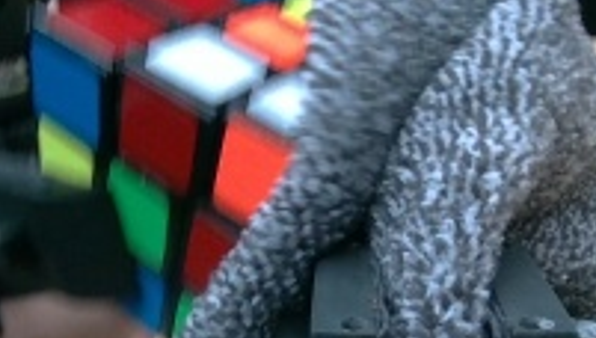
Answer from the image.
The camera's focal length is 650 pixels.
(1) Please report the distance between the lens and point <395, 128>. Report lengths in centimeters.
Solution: about 9.1cm
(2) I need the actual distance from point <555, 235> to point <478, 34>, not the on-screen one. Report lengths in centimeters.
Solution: about 4.3cm
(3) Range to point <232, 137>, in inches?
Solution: about 3.8in
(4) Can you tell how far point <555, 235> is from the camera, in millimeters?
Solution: about 112mm
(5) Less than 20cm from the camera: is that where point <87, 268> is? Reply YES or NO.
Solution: YES
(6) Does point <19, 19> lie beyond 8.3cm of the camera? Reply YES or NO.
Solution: YES
